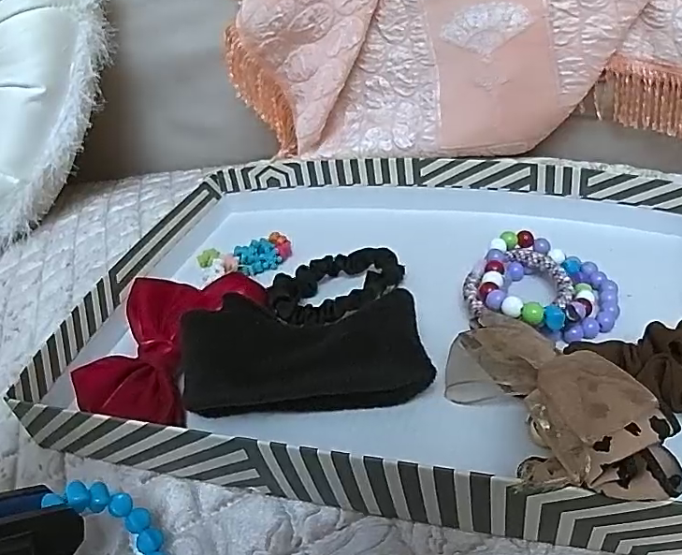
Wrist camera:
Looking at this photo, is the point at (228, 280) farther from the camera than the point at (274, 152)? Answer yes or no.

No

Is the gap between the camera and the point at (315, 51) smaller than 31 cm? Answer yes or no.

No

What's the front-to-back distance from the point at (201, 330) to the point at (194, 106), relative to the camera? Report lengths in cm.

34.5 cm

